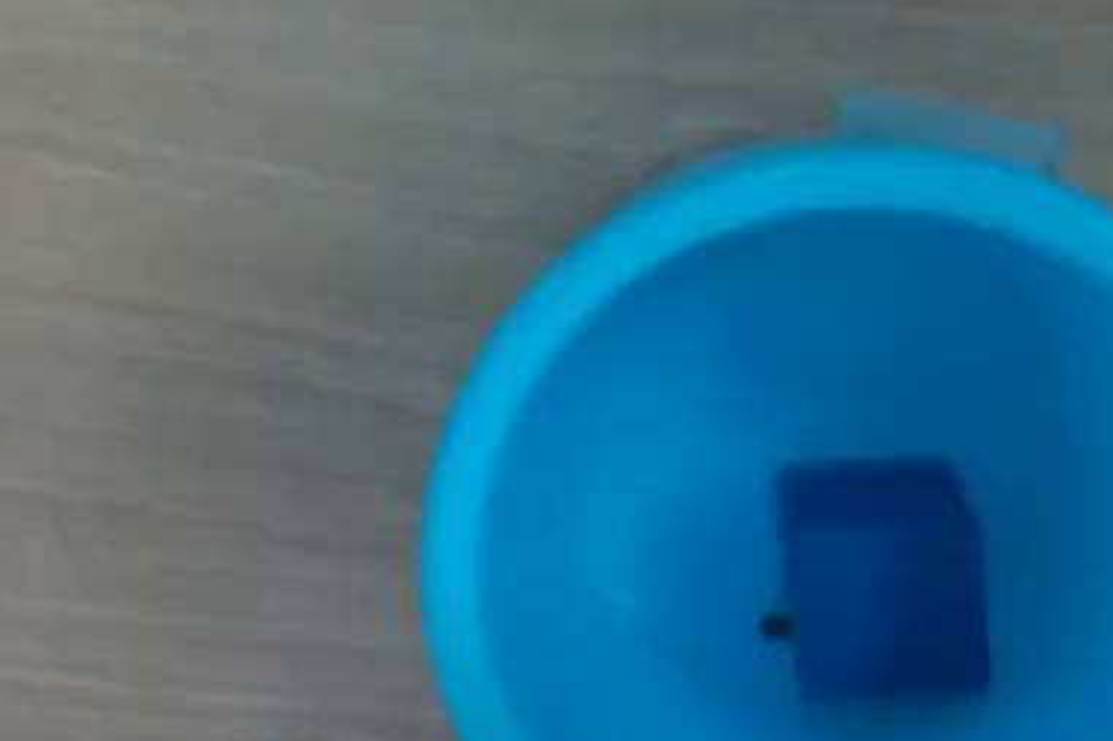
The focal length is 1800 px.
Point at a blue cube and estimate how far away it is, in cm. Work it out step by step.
Pixel: (887, 583)
Opposite edges: (877, 462), (893, 698)
Apparent size = sqrt((893 - 877)**2 + (698 - 462)**2) = 237 px
Actual size ~ 3.4 cm
Depth = focal length * actual size / apparent size = 1800 * 3.4 / 237 = 25.8 cm
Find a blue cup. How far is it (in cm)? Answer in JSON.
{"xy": [819, 302], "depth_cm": 26.8}
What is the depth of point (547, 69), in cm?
27.3
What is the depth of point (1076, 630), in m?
0.244
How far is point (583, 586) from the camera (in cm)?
27.4
